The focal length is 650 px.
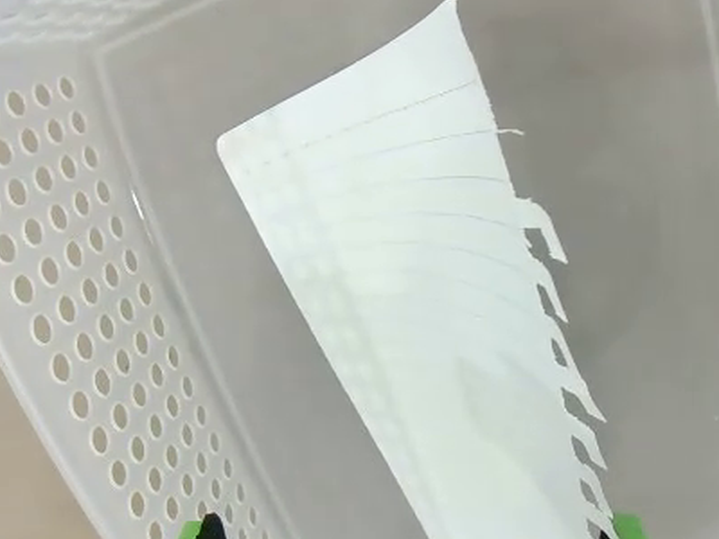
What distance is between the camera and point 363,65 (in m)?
0.179

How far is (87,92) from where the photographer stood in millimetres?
193

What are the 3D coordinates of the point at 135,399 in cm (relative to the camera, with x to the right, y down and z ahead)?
(-7.0, 3.9, 19.3)

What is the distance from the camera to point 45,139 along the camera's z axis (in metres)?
0.174

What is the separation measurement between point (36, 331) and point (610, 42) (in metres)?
0.173

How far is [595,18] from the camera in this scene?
16.4 cm

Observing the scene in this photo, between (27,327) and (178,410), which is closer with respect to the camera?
(27,327)

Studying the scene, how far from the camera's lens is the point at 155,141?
199 mm

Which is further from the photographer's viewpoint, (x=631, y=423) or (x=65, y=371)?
(x=631, y=423)

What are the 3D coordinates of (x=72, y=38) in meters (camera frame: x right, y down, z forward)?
(-0.088, -0.072, 0.179)

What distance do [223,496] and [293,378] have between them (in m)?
0.051

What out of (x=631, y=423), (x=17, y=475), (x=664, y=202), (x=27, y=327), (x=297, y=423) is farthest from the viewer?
(x=17, y=475)

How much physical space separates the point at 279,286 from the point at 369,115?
0.063 m

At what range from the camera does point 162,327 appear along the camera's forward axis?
0.704ft

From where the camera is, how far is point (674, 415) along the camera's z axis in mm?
202

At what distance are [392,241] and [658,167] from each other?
0.081 m

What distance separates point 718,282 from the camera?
0.184 meters

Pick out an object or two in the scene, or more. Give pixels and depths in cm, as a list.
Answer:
- white perforated basket (13,243): 15.8 cm
